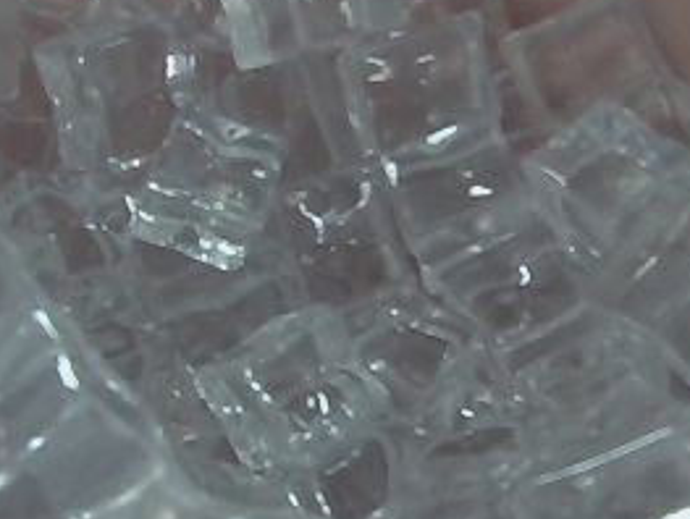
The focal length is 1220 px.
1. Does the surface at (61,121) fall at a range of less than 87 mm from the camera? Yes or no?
No.
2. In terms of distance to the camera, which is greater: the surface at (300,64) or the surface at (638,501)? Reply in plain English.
the surface at (300,64)
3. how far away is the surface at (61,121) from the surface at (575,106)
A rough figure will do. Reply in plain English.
Roughly 90 mm in a straight line.
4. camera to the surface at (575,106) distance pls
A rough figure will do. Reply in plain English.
Its depth is about 219 mm.
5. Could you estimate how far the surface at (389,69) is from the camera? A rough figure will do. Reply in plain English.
Close to 208 mm.
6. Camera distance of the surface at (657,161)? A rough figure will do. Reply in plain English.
Roughly 192 mm.
